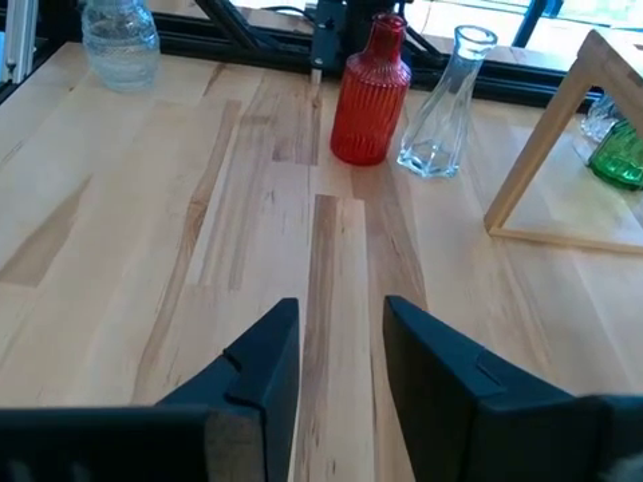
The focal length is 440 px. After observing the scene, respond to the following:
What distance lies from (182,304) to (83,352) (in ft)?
0.217

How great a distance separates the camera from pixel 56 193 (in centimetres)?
34.3

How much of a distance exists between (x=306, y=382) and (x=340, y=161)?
23.2cm

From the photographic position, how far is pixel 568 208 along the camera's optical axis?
0.426 meters

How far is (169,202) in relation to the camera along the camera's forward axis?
0.355 metres

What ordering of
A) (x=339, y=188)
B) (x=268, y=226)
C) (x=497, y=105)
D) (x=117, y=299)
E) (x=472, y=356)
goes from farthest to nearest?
(x=497, y=105) > (x=339, y=188) > (x=268, y=226) > (x=117, y=299) > (x=472, y=356)

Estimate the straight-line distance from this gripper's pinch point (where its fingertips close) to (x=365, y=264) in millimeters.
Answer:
233

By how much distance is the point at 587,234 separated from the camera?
0.396 meters

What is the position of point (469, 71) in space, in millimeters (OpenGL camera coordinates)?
(125, 143, -372)

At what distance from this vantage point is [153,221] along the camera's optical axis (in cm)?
33.9

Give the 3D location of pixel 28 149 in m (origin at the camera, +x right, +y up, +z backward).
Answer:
(-0.263, 0.082, -0.375)

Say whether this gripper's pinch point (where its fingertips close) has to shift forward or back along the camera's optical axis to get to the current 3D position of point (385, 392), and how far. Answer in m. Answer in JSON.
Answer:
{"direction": "forward", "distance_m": 0.162}

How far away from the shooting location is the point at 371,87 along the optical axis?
37.4 cm

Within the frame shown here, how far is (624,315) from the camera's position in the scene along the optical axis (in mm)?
344

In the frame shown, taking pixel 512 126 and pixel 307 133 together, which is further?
pixel 512 126

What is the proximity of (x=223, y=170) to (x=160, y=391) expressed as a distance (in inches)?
8.26

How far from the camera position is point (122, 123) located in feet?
1.374

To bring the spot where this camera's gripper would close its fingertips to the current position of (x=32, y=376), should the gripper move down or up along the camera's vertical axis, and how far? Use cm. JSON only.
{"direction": "down", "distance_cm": 6.1}

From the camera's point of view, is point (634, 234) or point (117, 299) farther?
point (634, 234)

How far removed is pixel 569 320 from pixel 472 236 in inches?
3.86

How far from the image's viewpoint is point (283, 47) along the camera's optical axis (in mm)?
528

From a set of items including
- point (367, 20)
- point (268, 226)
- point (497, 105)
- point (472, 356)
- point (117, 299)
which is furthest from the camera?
point (497, 105)

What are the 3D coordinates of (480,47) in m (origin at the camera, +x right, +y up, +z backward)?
(0.129, 0.158, -0.358)

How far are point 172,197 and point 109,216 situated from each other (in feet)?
0.170

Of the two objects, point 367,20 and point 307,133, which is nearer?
point 307,133

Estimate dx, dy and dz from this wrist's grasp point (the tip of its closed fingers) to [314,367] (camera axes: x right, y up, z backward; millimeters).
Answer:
(-10, -61, -166)
